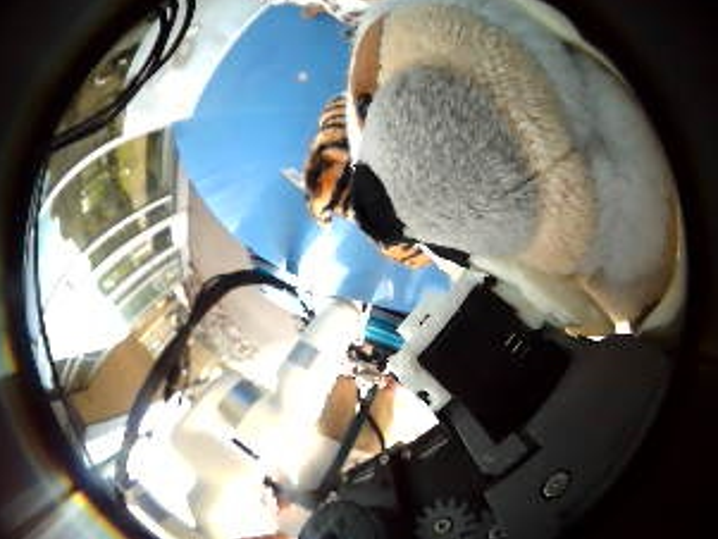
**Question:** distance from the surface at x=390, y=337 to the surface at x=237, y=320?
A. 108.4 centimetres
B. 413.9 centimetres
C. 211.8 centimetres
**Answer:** B

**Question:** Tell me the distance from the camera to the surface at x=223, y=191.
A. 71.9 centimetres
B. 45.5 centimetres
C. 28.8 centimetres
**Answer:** C

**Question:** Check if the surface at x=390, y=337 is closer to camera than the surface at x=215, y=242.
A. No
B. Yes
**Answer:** B

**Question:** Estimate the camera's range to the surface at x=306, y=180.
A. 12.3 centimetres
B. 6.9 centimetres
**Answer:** A

